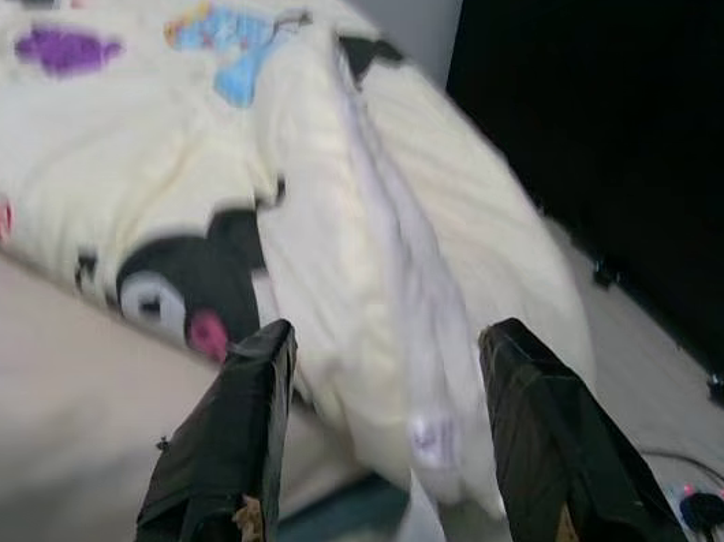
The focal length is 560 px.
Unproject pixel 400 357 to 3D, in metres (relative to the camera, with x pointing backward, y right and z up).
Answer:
(-0.325, 0.022, -0.050)

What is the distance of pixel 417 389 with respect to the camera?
331mm

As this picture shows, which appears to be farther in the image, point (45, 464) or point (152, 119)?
point (152, 119)

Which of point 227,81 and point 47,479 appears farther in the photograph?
point 227,81

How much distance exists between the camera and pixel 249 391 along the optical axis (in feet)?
0.253

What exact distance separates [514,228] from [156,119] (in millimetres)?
313

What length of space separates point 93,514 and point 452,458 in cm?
24.9

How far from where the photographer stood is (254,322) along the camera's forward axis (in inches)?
13.90

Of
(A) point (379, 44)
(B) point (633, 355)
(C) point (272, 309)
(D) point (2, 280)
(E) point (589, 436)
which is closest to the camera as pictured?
(E) point (589, 436)

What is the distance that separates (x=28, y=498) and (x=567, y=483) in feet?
1.280

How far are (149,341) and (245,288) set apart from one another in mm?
108

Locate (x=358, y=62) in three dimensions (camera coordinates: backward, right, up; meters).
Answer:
(-0.612, -0.005, 0.230)

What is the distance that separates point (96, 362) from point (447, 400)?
0.828 ft

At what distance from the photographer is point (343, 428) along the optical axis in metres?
0.364

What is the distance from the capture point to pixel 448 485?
371 mm

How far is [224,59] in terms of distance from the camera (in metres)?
0.614

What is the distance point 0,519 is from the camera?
0.343m

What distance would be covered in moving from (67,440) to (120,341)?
78 millimetres

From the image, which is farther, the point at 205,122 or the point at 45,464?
the point at 205,122

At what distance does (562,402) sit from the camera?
78mm

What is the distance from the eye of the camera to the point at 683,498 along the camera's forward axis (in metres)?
0.820

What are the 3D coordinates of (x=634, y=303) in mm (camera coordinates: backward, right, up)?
(-1095, 525, -64)

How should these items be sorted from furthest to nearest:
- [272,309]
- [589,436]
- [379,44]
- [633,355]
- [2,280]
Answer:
[633,355]
[379,44]
[2,280]
[272,309]
[589,436]
